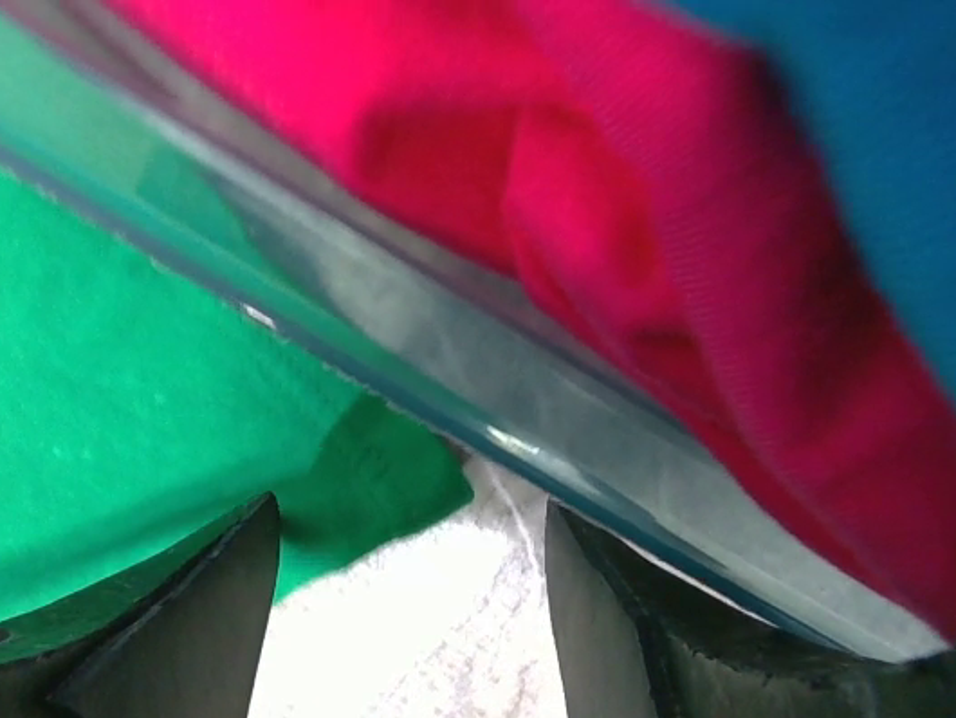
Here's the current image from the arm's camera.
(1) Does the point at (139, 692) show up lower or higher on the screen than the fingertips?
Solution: lower
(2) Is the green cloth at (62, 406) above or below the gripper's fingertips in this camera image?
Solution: above
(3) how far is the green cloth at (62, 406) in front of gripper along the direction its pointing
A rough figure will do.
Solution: 3 cm
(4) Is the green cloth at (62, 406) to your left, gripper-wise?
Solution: yep
